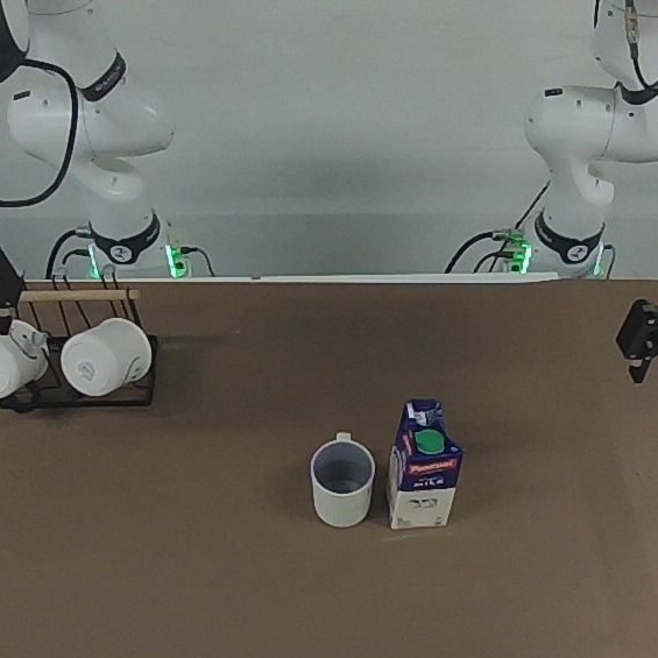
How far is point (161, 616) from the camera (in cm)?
89.5
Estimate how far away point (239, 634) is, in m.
0.882
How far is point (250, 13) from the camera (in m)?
1.472
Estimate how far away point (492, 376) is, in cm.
113.4
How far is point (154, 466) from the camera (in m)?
1.021
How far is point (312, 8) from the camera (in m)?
1.471
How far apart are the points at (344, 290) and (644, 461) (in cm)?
56.1
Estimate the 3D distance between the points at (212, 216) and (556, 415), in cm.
115.9
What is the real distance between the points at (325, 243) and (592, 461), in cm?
115.4
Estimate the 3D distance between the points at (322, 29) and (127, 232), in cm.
64.2
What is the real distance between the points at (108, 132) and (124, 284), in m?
0.313
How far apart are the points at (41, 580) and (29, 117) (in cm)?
68.3
